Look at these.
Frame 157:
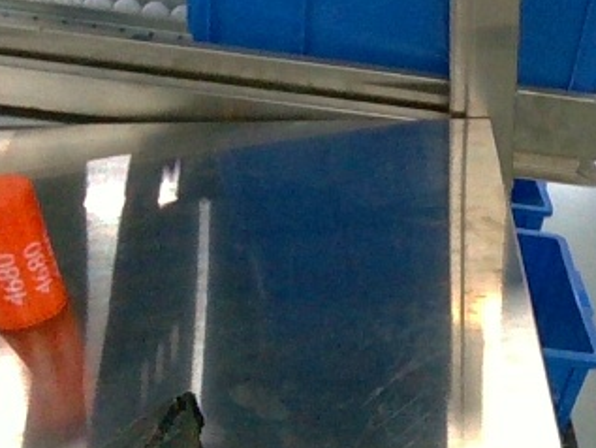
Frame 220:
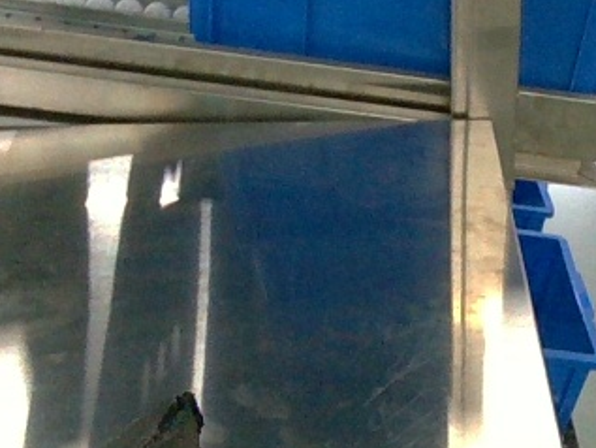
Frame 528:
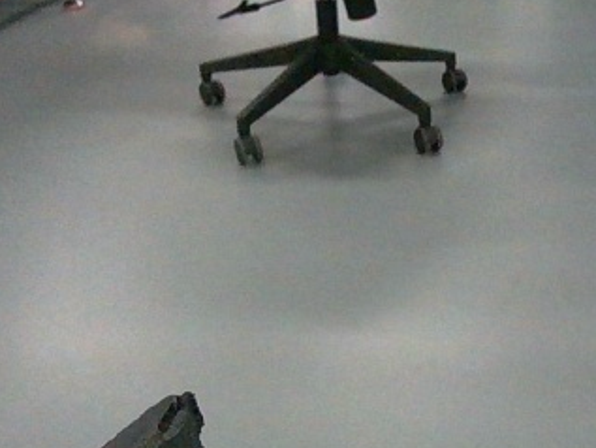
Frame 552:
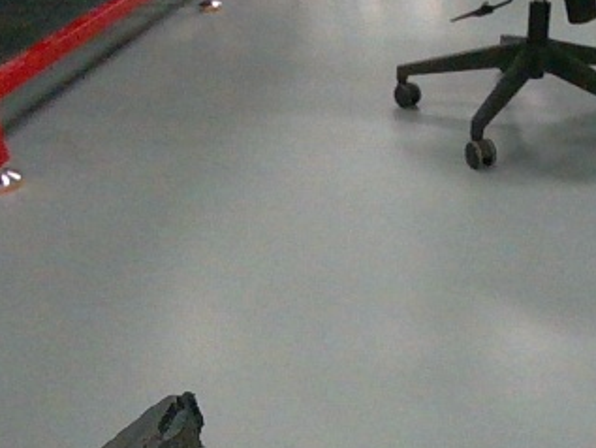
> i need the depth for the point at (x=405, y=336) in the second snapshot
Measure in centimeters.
I'd say 44.6 cm.
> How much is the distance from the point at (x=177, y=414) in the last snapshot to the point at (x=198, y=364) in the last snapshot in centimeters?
About 95.4 cm apart.
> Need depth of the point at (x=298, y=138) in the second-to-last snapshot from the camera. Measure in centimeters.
Maybe 166.3 cm.
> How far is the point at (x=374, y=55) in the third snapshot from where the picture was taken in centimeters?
I'd estimate 176.9 cm.
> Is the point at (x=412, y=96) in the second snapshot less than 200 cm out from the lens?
Yes
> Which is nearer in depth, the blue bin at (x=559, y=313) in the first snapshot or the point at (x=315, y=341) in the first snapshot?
The point at (x=315, y=341) in the first snapshot is closer.
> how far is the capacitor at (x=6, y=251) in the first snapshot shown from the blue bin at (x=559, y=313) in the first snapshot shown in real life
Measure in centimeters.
I'd say 90.4 cm.
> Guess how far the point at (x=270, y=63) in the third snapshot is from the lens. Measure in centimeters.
Depth: 178.0 cm.
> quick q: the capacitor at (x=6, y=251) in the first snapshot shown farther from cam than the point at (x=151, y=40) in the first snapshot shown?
No
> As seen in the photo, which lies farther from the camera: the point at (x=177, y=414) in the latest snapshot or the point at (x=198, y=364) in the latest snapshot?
It would be the point at (x=198, y=364) in the latest snapshot.
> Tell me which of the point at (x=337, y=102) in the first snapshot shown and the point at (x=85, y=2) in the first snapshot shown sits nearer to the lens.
Closer: the point at (x=337, y=102) in the first snapshot shown
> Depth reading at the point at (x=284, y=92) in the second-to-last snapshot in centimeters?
162.5 cm or so.
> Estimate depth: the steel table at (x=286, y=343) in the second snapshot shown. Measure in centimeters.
It's 45.1 cm away.
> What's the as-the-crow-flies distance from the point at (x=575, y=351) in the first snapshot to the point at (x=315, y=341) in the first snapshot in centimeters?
My estimate is 73.2 cm.
